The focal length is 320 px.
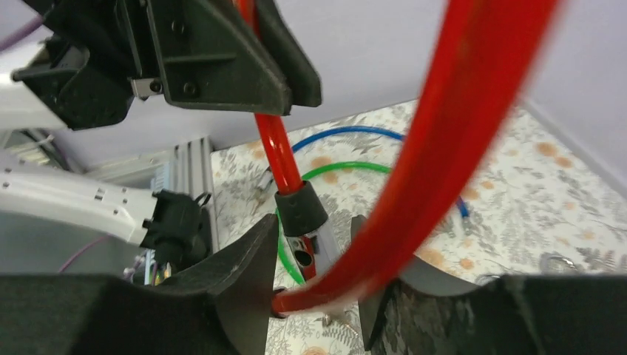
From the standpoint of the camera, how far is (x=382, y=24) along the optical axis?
25.71 inches

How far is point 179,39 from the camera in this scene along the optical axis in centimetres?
15.5

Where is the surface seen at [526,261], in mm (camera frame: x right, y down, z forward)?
(329, 126, 497)

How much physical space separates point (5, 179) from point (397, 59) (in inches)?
27.86

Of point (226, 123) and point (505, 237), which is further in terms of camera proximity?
point (226, 123)

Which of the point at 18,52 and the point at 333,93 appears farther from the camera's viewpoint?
the point at 333,93

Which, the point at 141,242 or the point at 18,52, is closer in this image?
the point at 18,52

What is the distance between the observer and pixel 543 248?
1.668ft

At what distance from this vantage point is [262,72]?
0.127 m

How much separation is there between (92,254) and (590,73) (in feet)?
3.181

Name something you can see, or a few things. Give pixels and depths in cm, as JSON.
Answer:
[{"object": "metal pin", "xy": [304, 255], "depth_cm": 15.8}]

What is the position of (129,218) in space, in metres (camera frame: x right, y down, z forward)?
(-0.244, 0.049, 0.415)

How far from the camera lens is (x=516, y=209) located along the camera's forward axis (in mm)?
556

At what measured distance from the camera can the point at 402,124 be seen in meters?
0.715

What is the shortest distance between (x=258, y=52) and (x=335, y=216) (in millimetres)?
472

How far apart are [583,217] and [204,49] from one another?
64.9cm

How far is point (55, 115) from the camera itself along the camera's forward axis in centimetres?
26.3

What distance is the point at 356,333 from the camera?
457 millimetres
